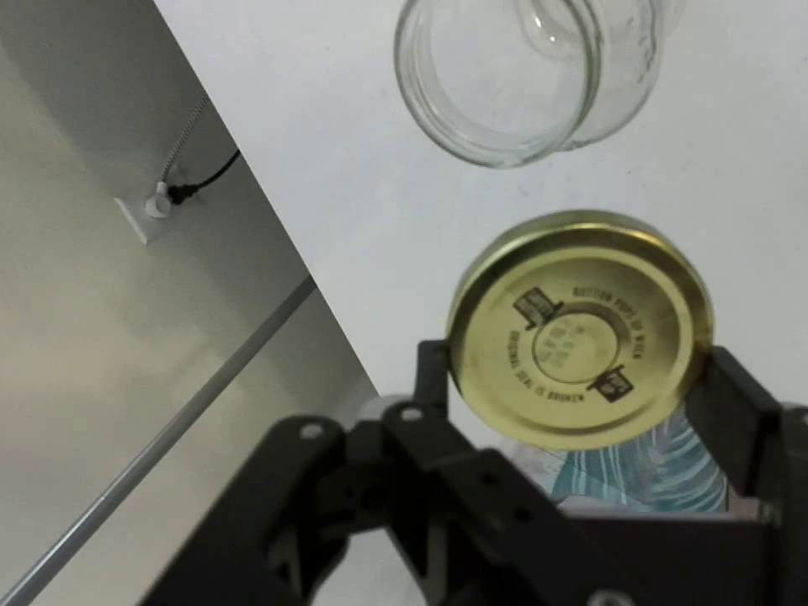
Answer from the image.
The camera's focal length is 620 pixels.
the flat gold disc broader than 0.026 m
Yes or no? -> yes
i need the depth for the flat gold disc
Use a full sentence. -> The flat gold disc has a depth from the camera of 0.152 m.
